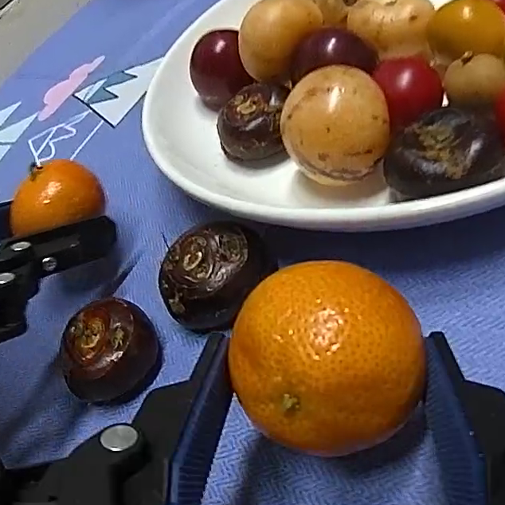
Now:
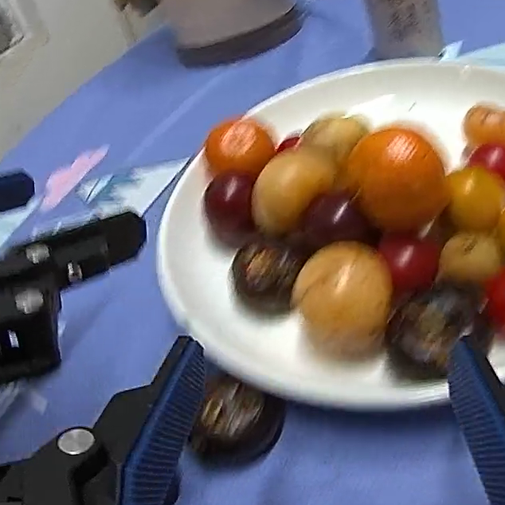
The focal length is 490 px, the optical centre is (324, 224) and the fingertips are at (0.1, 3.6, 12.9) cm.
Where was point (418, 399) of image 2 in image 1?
[424, 214]
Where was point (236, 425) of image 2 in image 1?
[219, 276]
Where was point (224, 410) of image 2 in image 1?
[206, 256]
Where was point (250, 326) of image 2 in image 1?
[240, 170]
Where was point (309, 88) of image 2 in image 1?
out of view
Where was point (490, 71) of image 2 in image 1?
out of view
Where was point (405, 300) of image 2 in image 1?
[407, 121]
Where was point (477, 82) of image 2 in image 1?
out of view
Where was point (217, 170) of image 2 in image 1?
[205, 32]
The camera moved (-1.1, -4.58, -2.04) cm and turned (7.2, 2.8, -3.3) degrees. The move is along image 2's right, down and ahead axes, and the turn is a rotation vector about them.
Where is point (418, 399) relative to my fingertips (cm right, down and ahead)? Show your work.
In image 1: (424, 214)
Lens distortion: too large to triangulate
Depth by eye ≈ 15.9 cm
Right of the camera ≈ 3.2 cm
Down from the camera ≈ 6.0 cm
From the fingertips = (right, down, depth) − fingertips = (3.2, 6.0, 15.9) − (0.1, 3.6, 12.9) = (3.1, 2.4, 3.0) cm
Would closing now pinch that exact spot? no
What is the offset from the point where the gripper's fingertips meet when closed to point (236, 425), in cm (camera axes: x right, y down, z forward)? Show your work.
In image 1: (219, 276)
Lens distortion: too large to triangulate
Depth by eye ≈ 18.2 cm
Right of the camera ≈ -3.5 cm
Down from the camera ≈ 8.1 cm
From the fingertips = (right, down, depth) − fingertips = (-3.5, 8.1, 18.2) − (0.1, 3.6, 12.9) = (-3.6, 4.5, 5.3) cm
Would closing now pinch that exact spot? no
